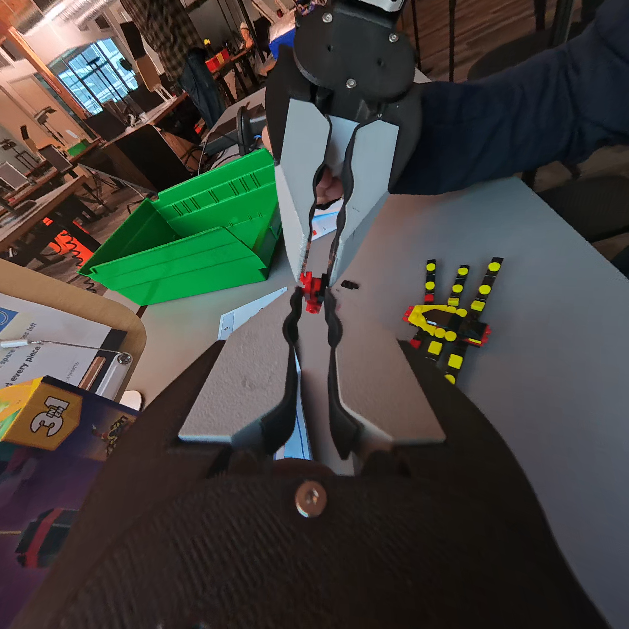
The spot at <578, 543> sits 13.6cm from the camera.
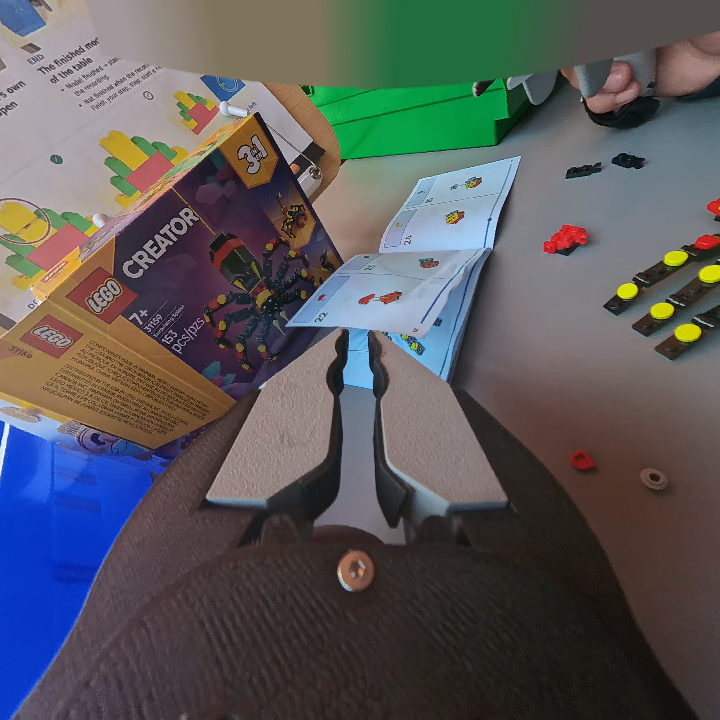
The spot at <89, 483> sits 18.3cm from the camera.
